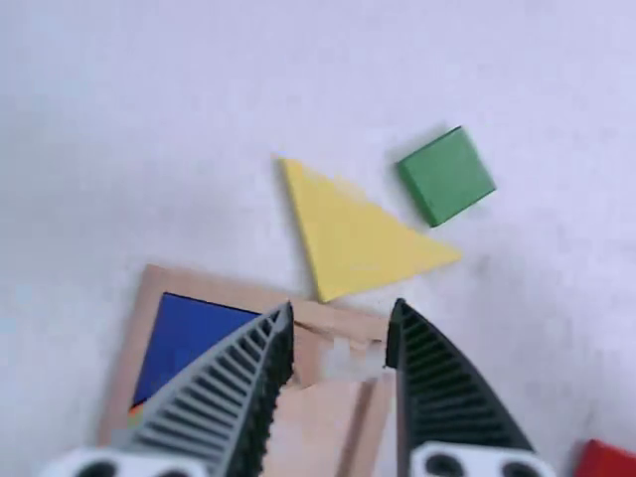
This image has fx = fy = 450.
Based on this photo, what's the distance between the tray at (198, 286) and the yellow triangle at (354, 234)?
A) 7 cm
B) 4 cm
A

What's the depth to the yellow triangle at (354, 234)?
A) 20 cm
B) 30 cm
A

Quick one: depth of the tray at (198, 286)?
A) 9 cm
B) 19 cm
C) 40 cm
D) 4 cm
B

